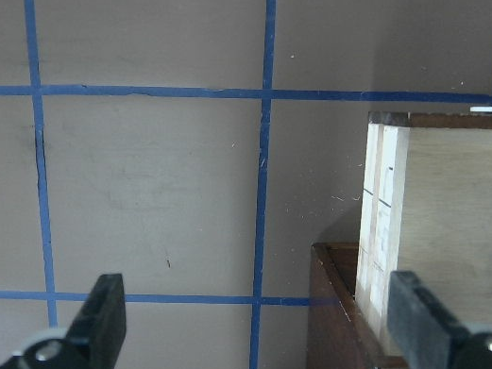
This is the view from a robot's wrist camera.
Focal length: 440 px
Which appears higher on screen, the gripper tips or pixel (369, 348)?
the gripper tips

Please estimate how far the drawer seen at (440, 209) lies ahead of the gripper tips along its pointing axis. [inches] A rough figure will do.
8

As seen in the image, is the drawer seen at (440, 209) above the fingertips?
yes

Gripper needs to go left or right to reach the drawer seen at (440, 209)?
right

